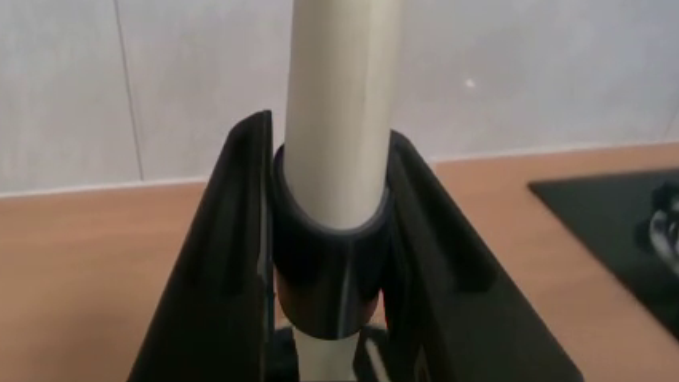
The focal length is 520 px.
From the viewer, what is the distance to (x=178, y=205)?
0.583 metres

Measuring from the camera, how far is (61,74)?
0.524 metres

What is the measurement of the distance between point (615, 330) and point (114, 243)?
19.66 inches

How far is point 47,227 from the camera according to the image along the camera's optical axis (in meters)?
0.520

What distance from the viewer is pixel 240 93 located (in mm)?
597

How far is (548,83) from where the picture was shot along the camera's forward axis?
70.7cm

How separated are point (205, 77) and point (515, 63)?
38.9 cm

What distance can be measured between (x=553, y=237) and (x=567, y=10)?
0.901 ft

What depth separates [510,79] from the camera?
68.6 cm

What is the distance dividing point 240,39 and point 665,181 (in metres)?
0.604

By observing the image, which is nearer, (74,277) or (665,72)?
(74,277)

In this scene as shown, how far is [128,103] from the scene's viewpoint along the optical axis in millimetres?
566

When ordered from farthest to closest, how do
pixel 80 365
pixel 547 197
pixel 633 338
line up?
pixel 547 197
pixel 633 338
pixel 80 365

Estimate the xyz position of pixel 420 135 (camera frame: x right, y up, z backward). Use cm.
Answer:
(10.7, 7.6, -70.3)

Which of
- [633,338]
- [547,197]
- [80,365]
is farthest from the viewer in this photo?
[547,197]

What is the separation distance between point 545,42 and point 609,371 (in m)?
0.389

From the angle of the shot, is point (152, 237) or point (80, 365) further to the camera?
point (152, 237)

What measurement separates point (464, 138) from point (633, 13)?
10.00 inches

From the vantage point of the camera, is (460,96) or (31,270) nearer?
(31,270)

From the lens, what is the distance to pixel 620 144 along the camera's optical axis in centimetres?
82.1

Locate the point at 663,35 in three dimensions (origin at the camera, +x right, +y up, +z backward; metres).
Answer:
(0.424, 0.205, -0.709)

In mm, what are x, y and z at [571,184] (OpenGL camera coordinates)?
(303, 10, -714)

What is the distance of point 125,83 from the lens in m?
0.551
